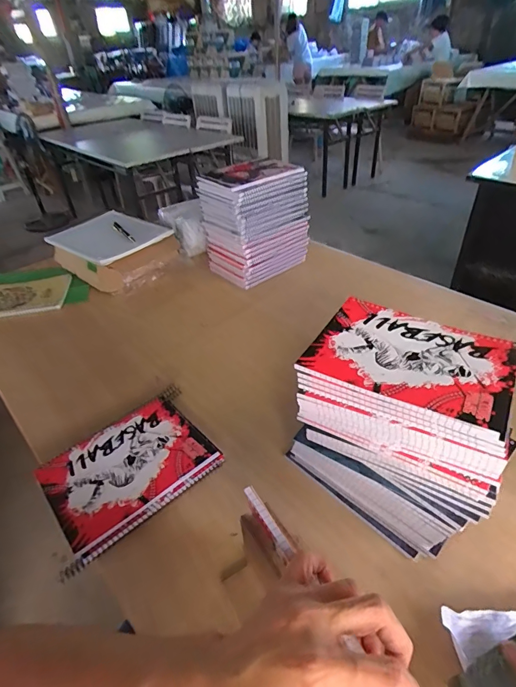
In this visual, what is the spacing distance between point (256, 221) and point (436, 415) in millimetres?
662

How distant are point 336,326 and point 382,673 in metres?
0.329

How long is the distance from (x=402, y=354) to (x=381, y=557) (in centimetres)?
22.8

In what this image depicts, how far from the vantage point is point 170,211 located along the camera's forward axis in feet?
3.879

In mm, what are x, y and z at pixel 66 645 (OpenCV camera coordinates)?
(-145, 228, 300)

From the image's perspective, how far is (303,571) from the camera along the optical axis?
0.279 meters

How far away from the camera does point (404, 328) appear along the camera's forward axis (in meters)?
0.465

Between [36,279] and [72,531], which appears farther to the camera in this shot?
[36,279]

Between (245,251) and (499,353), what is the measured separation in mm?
624

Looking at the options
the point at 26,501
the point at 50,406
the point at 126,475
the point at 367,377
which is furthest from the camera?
the point at 26,501

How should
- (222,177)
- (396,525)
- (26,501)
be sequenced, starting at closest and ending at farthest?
(396,525) → (222,177) → (26,501)

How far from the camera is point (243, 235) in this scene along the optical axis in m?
0.897

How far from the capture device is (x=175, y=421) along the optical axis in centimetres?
58.8

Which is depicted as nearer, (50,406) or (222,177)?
(50,406)

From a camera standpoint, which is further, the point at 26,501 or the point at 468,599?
the point at 26,501

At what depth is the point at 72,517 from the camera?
474 millimetres

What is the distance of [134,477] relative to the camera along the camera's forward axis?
1.693ft

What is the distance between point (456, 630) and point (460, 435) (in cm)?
19.4

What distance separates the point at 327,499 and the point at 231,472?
0.134m

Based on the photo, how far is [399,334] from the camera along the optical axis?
1.499 feet

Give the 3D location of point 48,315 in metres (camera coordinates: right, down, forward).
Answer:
(-0.502, -0.067, 0.950)

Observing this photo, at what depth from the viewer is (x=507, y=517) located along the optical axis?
0.471 m

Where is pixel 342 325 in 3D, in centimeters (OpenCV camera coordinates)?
(10.1, -2.2, 47.3)
